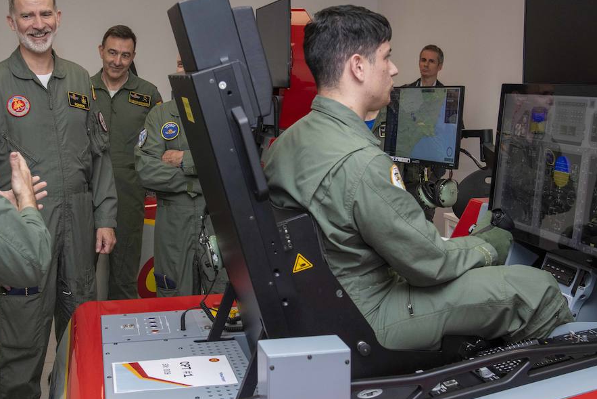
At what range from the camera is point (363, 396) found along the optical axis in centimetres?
155

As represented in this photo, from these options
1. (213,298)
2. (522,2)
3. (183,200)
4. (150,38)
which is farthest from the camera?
(150,38)

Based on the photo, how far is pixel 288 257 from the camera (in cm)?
155

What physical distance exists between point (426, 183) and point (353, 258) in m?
0.93

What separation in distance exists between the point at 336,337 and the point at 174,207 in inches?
88.1

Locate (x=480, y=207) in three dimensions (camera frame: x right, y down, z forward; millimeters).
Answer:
(681, 29, 2675)

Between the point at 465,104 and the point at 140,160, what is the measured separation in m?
4.67

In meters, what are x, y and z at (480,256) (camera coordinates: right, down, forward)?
(0.47, 0.15, 1.85)

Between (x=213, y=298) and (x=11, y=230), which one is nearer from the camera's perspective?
(x=11, y=230)

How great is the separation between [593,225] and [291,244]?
870mm

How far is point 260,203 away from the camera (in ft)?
4.99

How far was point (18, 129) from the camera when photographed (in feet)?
8.39

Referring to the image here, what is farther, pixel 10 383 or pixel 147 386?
pixel 10 383

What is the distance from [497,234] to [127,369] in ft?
4.09

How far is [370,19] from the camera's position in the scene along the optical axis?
1.81 m

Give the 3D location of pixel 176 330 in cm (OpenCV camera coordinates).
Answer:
(-36, 39, 205)

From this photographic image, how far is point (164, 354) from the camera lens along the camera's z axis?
1857mm

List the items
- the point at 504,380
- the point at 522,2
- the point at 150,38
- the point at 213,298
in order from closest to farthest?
the point at 504,380
the point at 213,298
the point at 522,2
the point at 150,38

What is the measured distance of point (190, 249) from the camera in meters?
3.55

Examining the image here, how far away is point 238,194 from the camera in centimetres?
150

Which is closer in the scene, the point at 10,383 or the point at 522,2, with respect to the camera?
the point at 10,383

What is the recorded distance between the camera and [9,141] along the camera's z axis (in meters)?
2.55

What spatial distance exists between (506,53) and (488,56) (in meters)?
0.31
